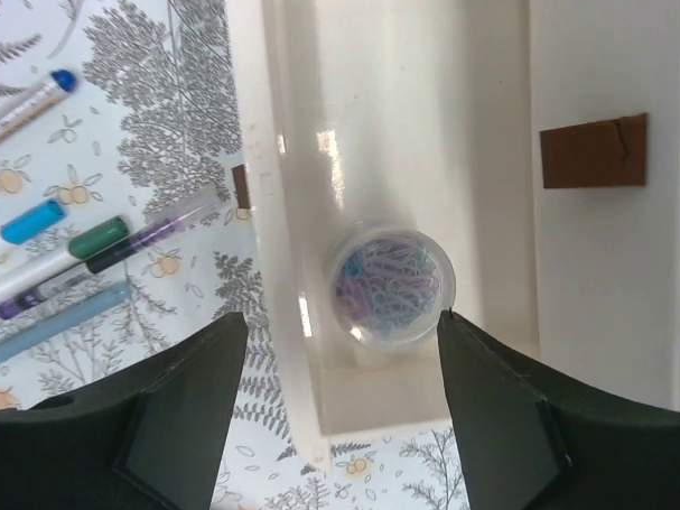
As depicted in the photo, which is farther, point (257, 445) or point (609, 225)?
point (257, 445)

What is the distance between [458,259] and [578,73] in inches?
5.41

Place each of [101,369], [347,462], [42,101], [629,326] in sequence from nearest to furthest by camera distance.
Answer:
[629,326] → [42,101] → [101,369] → [347,462]

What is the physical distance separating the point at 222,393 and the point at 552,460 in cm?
8.5

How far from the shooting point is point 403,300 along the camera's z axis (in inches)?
8.58

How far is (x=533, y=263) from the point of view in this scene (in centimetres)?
26.3

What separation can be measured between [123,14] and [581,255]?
0.809ft

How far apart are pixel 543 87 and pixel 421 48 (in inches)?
3.88

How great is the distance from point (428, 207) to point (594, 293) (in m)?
0.12

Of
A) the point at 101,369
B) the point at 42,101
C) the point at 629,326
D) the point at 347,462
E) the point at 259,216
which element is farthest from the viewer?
the point at 347,462

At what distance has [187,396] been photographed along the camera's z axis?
0.10 meters

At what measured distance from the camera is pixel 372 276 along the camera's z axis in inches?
8.41

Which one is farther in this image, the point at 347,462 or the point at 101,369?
the point at 347,462

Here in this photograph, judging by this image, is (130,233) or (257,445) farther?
(257,445)

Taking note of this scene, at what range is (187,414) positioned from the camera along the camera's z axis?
0.313 feet

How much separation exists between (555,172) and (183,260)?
7.80 inches

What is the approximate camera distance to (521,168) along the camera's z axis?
253mm

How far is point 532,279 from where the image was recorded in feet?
0.87

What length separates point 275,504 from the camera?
0.29m

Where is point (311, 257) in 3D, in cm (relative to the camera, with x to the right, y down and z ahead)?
(-1.6, 0.1, 26.1)

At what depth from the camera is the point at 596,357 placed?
0.517ft

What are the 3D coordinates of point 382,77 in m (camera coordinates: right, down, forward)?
(0.024, -0.098, 0.245)

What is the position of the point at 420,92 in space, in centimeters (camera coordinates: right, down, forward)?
(4.5, -9.1, 24.8)
